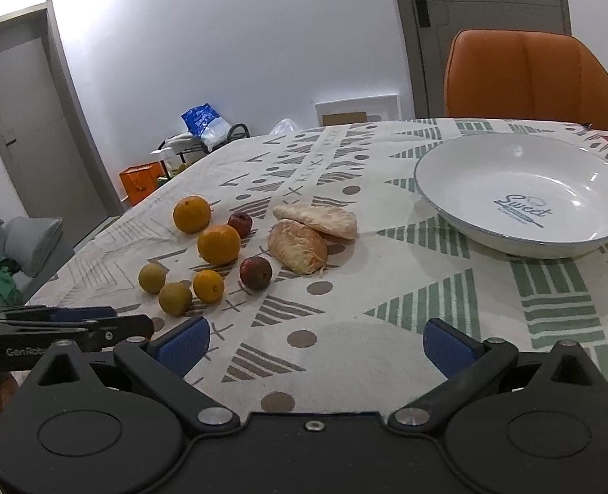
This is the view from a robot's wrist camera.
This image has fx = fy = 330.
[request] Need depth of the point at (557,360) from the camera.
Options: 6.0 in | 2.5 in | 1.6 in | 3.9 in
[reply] 2.5 in
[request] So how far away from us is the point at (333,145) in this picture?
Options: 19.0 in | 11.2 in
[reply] 19.0 in
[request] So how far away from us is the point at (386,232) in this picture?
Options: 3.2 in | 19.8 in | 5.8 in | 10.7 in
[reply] 10.7 in
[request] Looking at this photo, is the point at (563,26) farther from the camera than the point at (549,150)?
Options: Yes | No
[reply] Yes
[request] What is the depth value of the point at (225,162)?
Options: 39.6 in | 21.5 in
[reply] 21.5 in
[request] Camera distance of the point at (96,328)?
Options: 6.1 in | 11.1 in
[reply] 6.1 in
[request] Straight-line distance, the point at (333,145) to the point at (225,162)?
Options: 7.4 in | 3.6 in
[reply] 7.4 in
